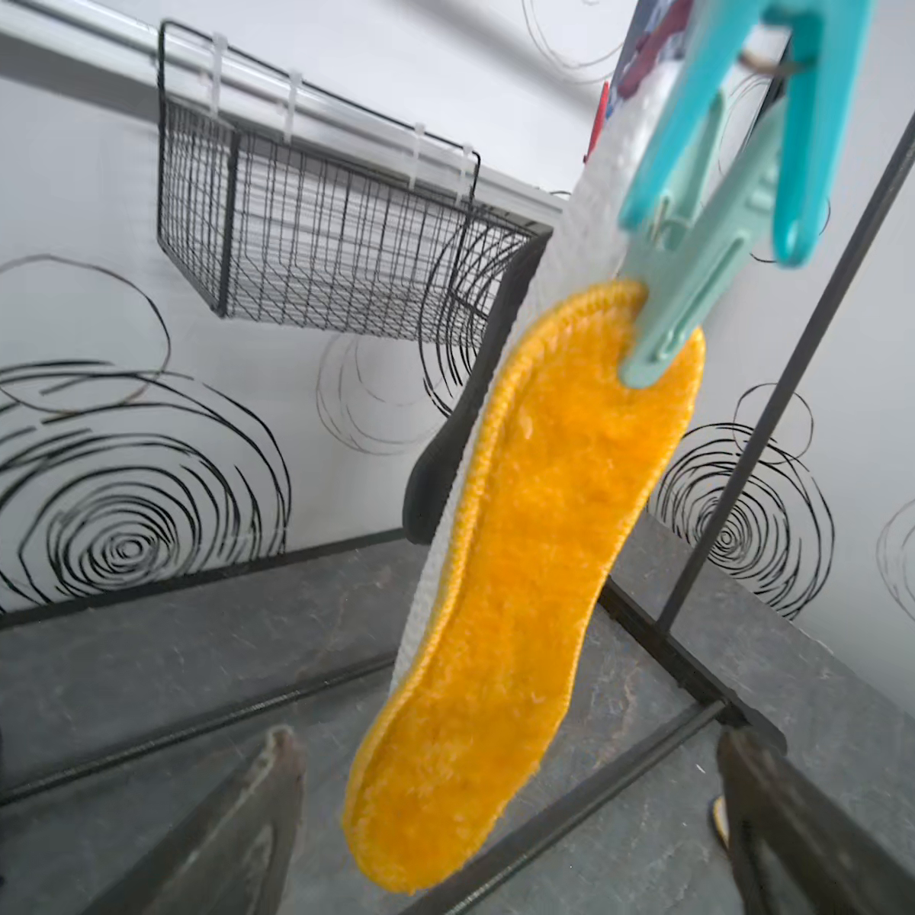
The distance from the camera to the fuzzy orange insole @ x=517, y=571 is fourteen centimetres.
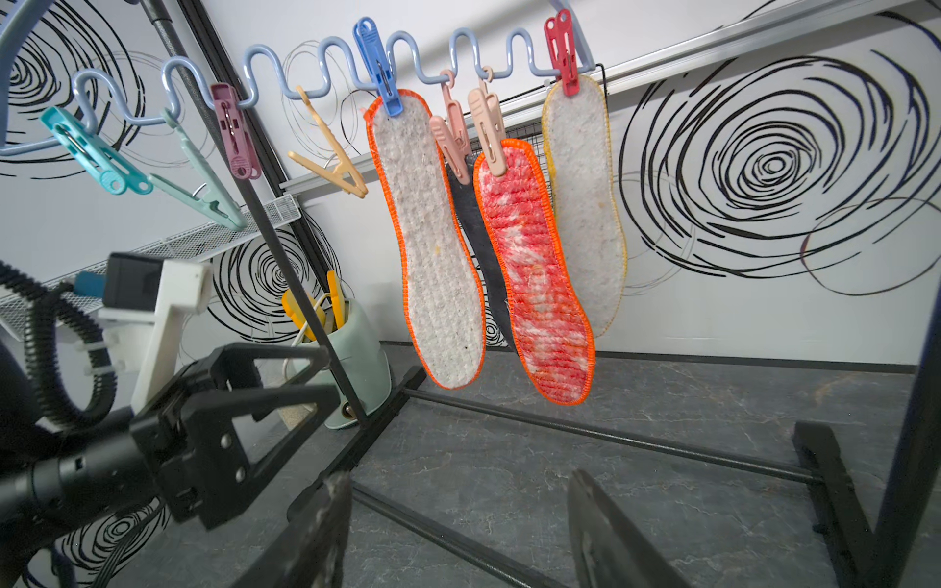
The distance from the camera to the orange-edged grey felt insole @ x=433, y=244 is twenty-eight centimetres.
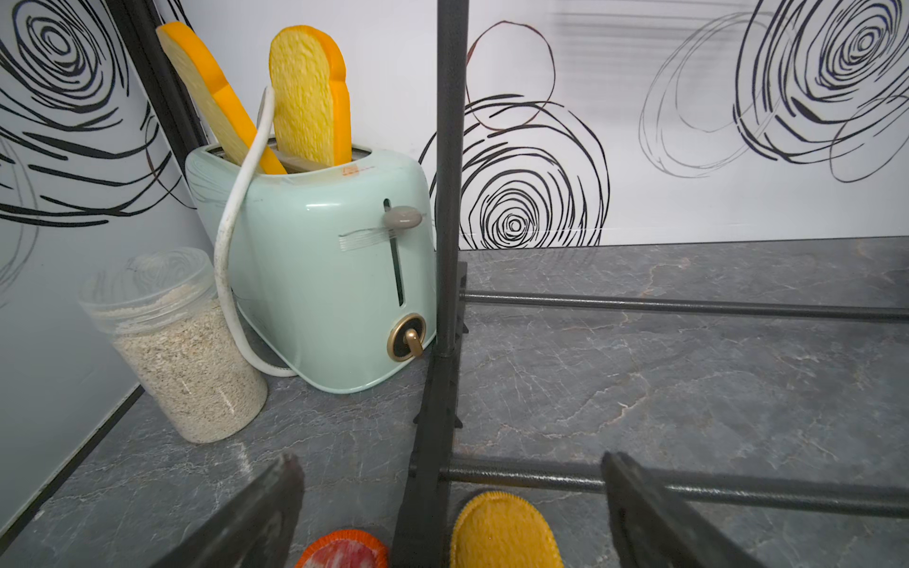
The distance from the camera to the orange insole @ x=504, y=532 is nineteen centimetres.
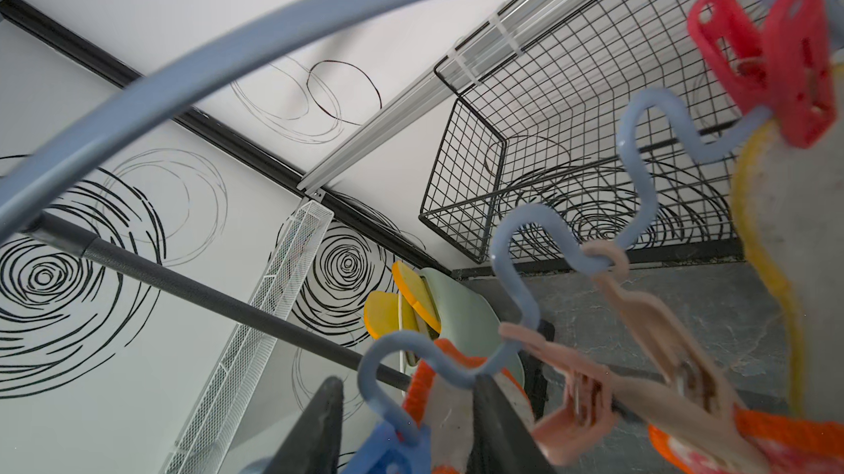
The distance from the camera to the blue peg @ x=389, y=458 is nine centimetres.
